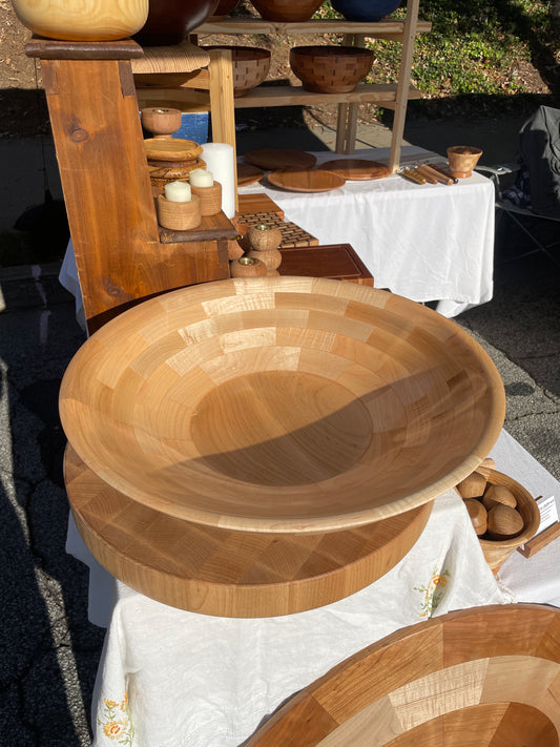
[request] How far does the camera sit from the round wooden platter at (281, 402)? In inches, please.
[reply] 39.8 inches
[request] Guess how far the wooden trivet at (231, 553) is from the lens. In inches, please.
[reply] 35.4 inches
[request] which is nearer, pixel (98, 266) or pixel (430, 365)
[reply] pixel (430, 365)
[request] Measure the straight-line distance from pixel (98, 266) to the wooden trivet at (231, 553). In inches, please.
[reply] 19.3 inches
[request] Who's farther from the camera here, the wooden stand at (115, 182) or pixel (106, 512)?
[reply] the wooden stand at (115, 182)
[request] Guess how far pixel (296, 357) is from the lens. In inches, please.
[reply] 42.2 inches
